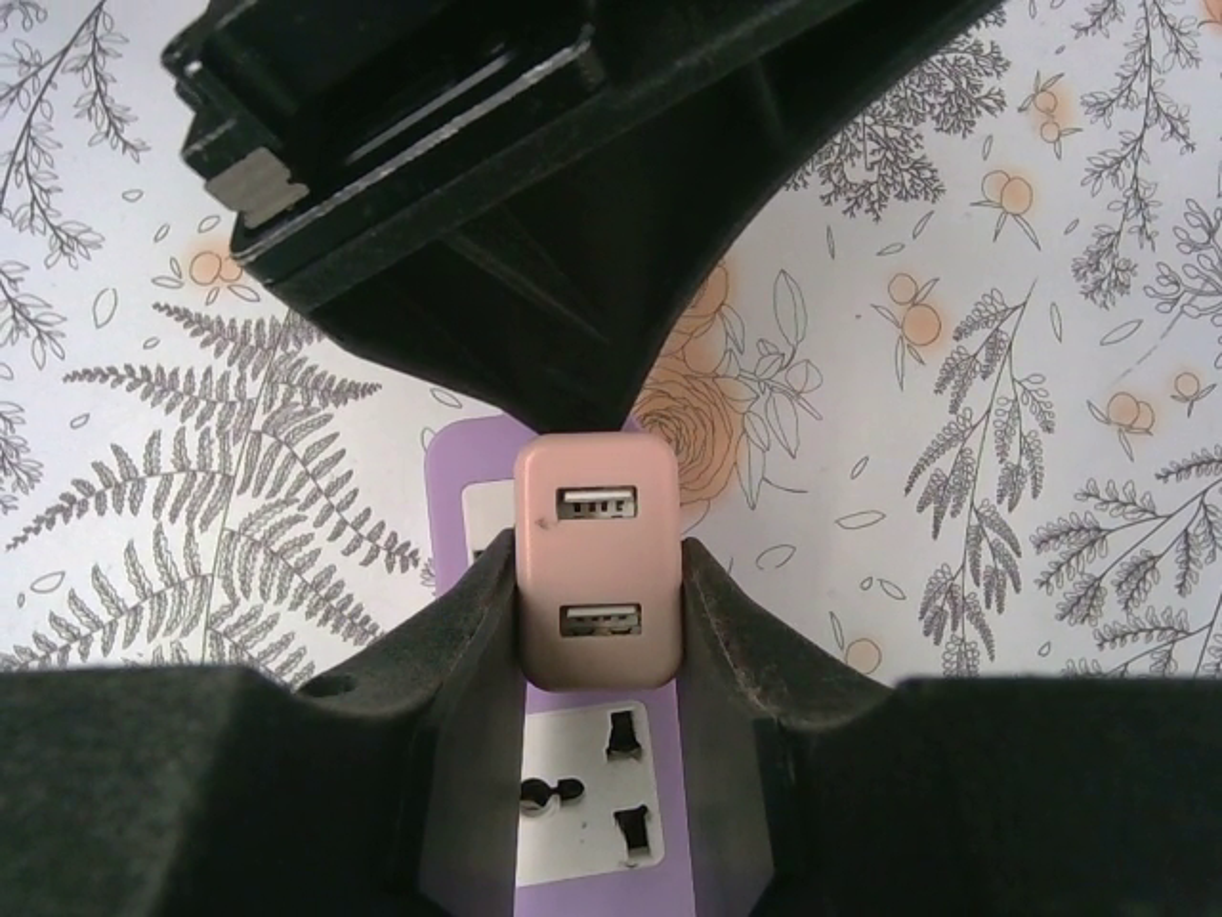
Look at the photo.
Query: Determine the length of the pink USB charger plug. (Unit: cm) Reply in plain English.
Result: Roughly 4.0 cm.
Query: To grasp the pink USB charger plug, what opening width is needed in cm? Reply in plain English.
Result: About 2.6 cm.
